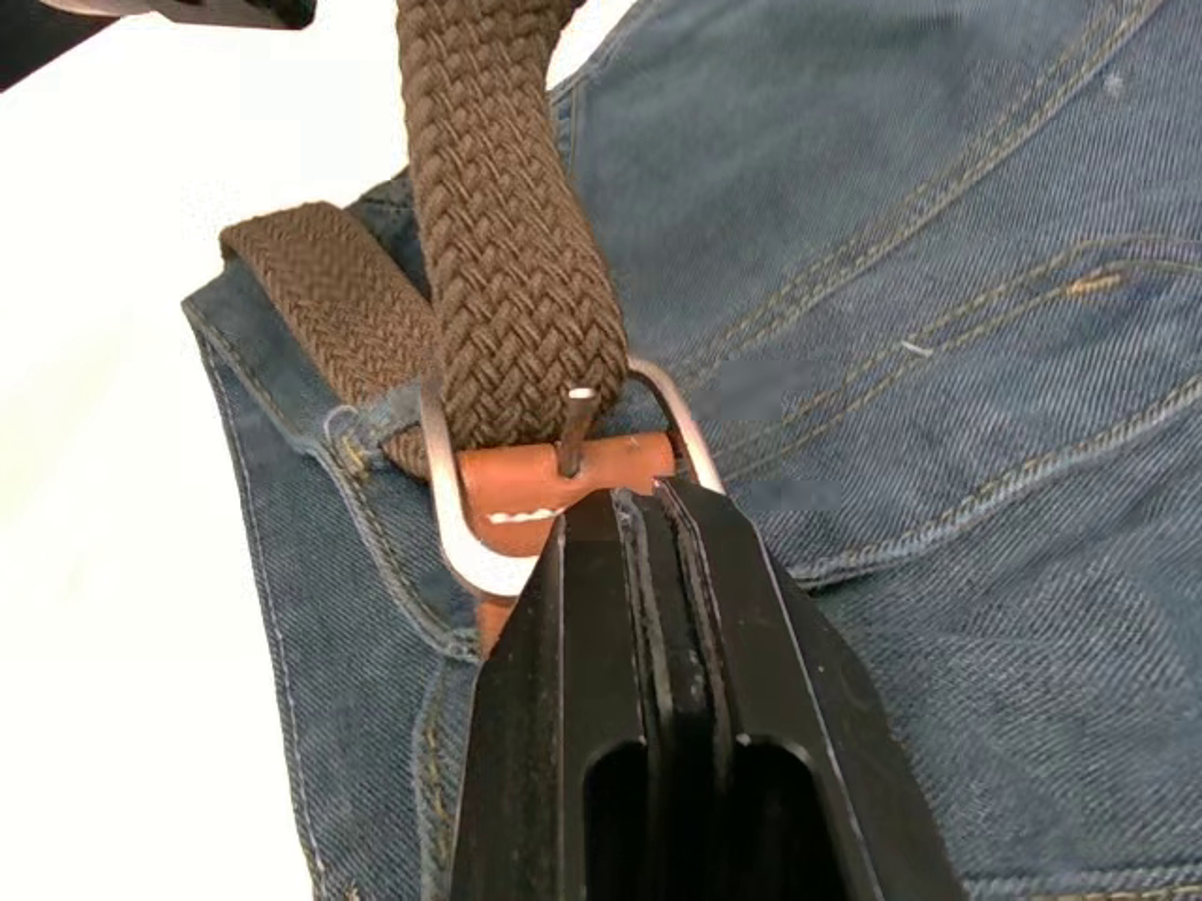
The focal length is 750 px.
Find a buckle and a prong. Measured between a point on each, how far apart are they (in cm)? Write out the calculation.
Buckle: at (451, 547), depth ≈ 9.5 cm
Prong: at (570, 427), depth ≈ 10.1 cm
Gap across the image ≈ 2.1 cm
Depth gap = 10.1 − 9.5 = 0.6 cm
Distance = √(gap across the image² + depth gap²) = √(2.1² + 0.6²) = 2.2 cm
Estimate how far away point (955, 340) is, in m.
0.140
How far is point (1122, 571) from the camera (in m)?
0.097
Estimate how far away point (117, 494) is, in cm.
23.6
